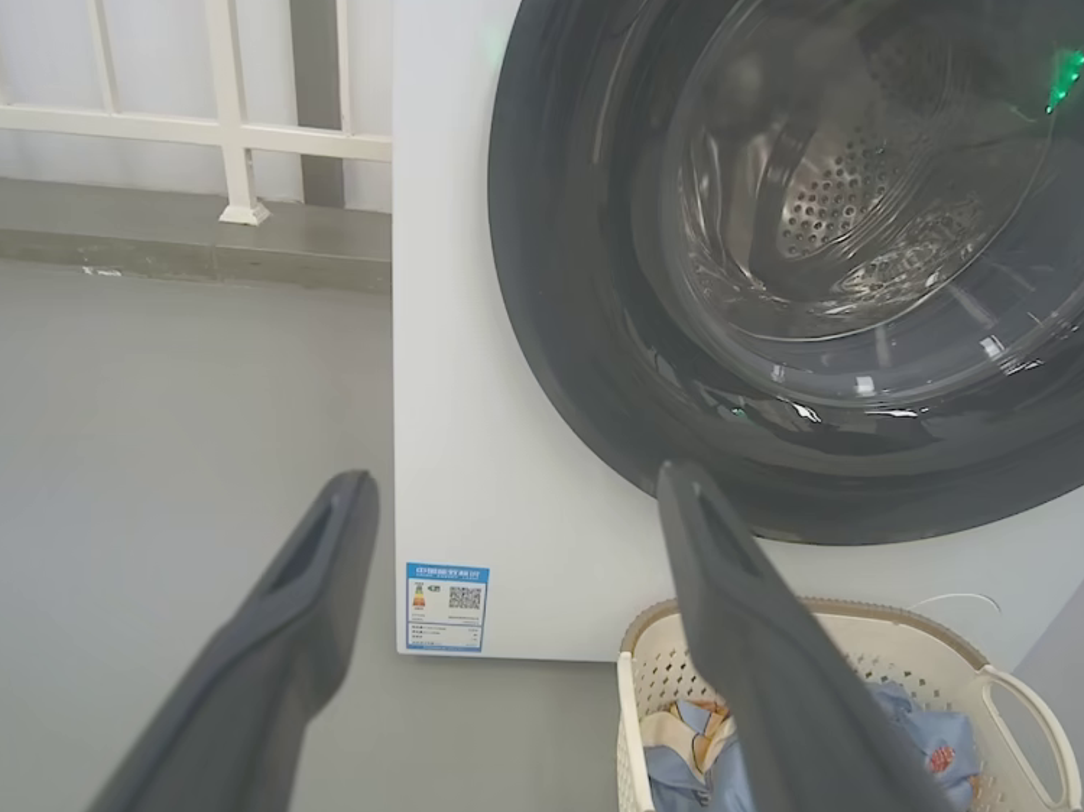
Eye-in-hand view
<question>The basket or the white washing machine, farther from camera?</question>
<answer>the basket</answer>
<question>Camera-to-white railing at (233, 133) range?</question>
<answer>43.3 inches</answer>
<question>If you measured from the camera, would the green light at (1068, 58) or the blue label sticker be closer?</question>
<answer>the green light</answer>
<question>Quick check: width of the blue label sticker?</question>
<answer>2.4 inches</answer>
